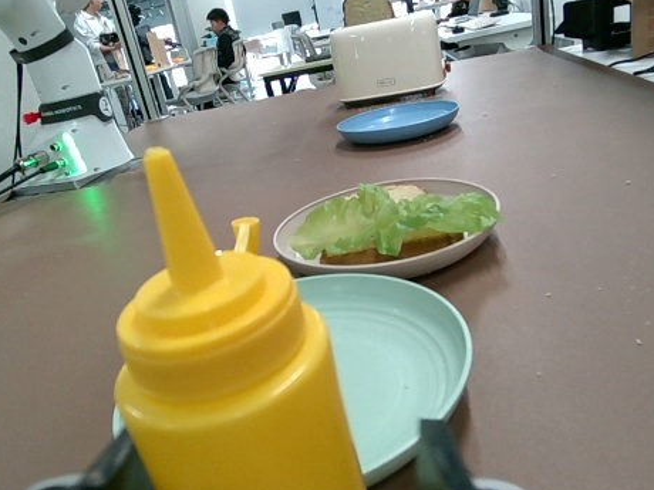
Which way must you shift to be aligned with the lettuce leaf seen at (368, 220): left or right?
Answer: right
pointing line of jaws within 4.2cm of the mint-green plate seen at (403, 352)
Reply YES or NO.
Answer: NO
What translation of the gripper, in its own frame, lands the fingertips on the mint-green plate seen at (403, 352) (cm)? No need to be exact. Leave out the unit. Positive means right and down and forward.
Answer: [6, 3, 16]
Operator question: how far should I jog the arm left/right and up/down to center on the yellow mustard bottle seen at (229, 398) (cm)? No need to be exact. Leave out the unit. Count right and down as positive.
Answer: [-1, -4]
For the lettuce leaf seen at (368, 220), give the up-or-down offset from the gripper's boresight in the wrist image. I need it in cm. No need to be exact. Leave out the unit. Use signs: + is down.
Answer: -4
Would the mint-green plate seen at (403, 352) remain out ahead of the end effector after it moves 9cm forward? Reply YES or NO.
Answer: YES
